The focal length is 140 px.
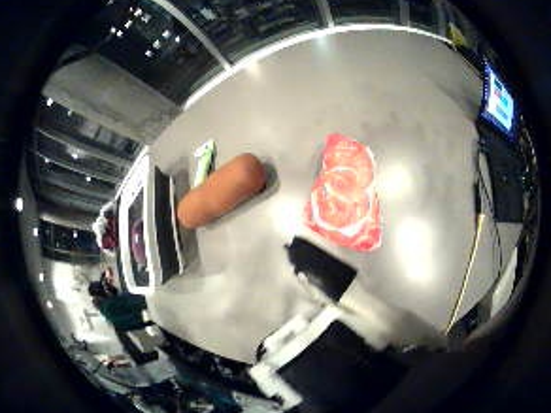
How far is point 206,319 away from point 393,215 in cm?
48.3

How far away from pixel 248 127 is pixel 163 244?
0.361m

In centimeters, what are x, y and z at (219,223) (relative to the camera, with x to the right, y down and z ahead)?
(-12.8, 4.0, 31.5)

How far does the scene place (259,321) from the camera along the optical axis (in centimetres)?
24.4

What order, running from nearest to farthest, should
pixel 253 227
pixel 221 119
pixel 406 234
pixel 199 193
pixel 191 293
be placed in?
pixel 406 234 < pixel 199 193 < pixel 253 227 < pixel 191 293 < pixel 221 119

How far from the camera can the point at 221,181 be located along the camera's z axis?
22.5 centimetres

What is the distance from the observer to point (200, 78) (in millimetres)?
1210

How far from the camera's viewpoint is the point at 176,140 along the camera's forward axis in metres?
0.475

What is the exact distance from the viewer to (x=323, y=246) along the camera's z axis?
22.4 centimetres

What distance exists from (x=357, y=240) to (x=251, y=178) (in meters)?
0.175

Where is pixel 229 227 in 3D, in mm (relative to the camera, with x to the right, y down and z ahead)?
(-101, 46, 303)

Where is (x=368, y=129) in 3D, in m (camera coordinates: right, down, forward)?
(0.179, -0.146, 0.217)

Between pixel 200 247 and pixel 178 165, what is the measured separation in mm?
310

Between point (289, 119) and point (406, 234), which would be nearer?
point (406, 234)

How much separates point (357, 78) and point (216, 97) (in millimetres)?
474

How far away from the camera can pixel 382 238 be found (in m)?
0.189

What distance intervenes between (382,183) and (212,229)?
14.24 inches

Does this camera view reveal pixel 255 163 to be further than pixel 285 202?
No

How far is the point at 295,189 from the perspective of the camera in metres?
0.258

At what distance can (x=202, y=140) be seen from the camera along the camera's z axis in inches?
15.50

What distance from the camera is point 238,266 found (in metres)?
0.279

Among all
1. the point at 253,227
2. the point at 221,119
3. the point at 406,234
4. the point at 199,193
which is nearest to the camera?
the point at 406,234
